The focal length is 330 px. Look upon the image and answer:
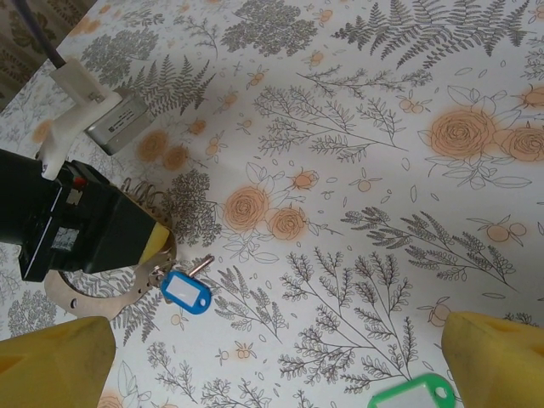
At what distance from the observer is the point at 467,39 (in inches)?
10.54

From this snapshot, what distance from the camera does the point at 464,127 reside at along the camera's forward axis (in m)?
0.239

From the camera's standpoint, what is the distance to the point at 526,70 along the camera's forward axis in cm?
23.9

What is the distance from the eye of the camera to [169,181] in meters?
0.325

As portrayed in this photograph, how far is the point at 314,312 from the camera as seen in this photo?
0.737 ft

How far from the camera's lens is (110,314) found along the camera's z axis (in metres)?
0.284

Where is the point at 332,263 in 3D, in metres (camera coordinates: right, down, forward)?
(0.041, 0.042, 0.234)

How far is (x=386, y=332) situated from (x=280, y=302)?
73mm

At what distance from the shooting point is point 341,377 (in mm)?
203

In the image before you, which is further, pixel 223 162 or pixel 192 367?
pixel 223 162

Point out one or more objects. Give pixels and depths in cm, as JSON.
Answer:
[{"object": "green key tag", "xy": [412, 393], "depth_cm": 18.6}]

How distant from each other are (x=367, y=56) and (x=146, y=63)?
0.286 m

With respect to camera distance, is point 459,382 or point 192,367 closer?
point 459,382

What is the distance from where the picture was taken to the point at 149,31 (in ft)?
1.510

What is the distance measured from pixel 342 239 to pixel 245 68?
0.719 feet

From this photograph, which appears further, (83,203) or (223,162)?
(223,162)

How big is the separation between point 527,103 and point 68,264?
13.10 inches

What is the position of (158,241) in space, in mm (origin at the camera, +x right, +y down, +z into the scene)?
(-90, 29, 257)
